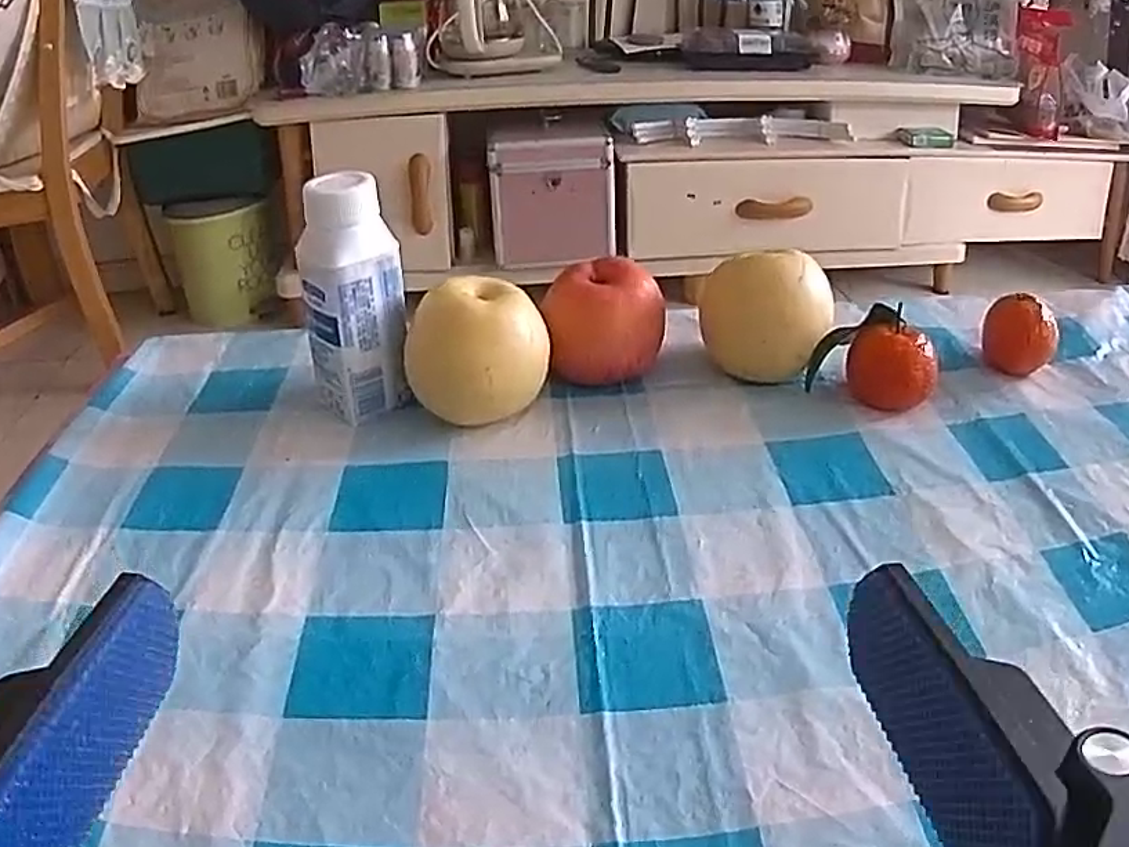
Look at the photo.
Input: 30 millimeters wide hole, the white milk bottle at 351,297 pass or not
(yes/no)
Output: No
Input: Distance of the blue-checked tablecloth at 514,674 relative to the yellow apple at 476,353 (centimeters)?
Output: 18.2 centimeters
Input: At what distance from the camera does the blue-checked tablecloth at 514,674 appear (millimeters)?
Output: 314 millimeters
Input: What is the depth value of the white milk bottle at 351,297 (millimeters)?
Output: 451 millimeters
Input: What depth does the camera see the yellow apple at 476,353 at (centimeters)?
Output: 44.5 centimeters
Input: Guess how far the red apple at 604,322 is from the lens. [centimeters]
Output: 48.3 centimeters
